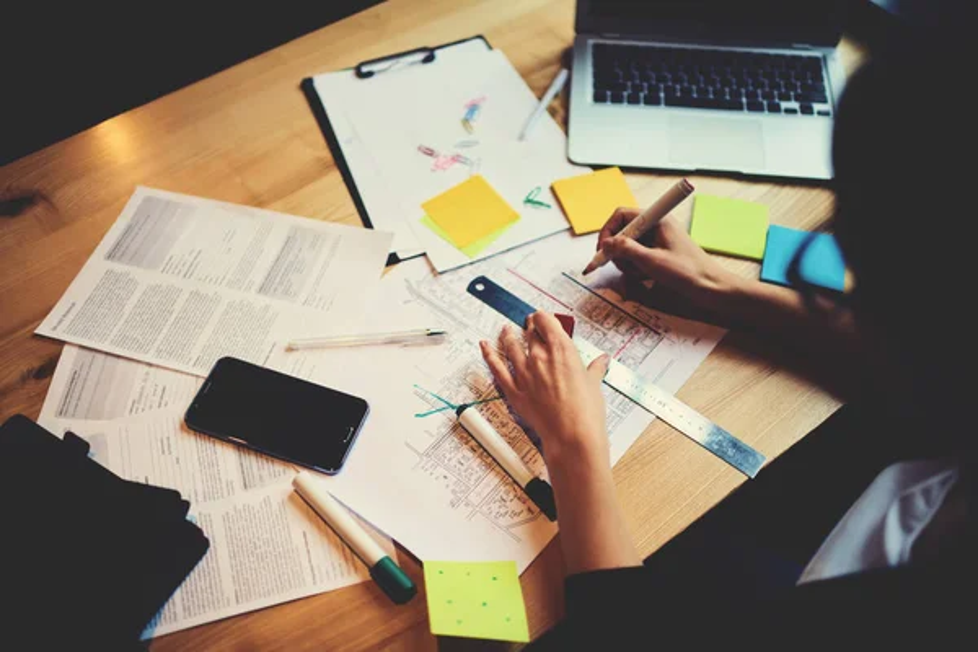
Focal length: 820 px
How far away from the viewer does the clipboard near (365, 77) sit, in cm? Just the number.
92.2
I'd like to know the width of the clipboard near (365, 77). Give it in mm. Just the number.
234
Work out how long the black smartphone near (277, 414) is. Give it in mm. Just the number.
141
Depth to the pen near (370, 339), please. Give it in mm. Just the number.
747
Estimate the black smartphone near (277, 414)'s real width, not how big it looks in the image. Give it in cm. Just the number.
6.9
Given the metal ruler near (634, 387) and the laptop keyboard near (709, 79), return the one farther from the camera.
laptop keyboard
